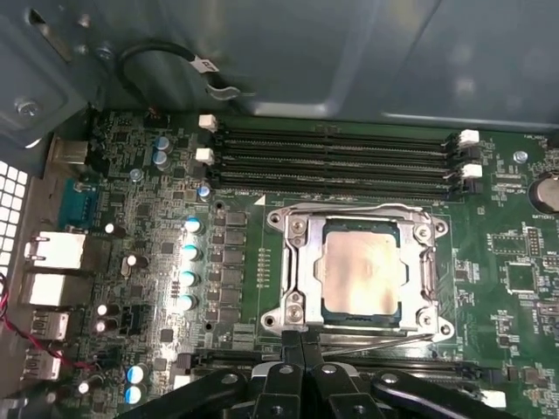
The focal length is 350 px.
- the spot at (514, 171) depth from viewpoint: 20.6cm
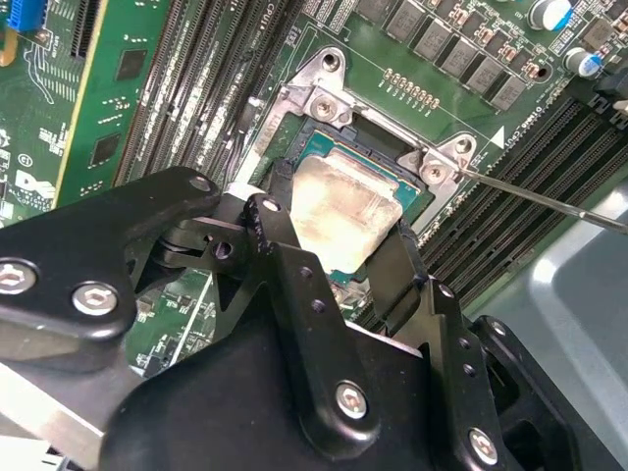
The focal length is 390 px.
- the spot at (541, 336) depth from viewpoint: 15.4cm
